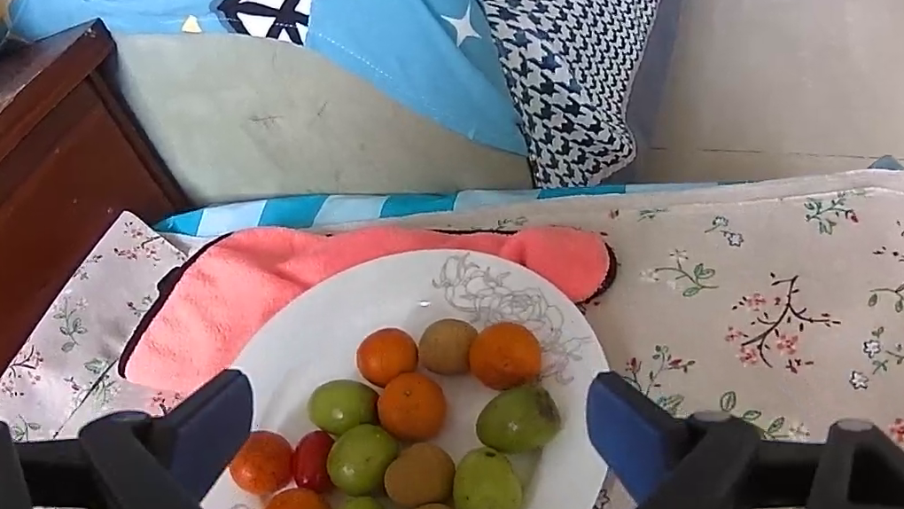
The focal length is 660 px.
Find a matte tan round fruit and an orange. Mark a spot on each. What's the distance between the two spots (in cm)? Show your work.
Matte tan round fruit: at (419, 476), depth ≈ 25.5 cm
Orange: at (503, 356), depth ≈ 27.9 cm
Gap in the image plane ≈ 5.8 cm
Depth gap = 27.9 - 25.5 = 2.4 cm
Straight-line distance = √(gap in the image plane² + depth gap²) = √(5.8² + 2.4²) = 6.3 cm
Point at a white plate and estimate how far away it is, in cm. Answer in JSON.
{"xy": [306, 348], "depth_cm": 34.5}
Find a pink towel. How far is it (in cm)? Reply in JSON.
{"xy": [247, 276], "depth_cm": 39.1}
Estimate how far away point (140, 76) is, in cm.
48.9
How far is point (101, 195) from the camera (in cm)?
49.4
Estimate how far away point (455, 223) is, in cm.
40.8
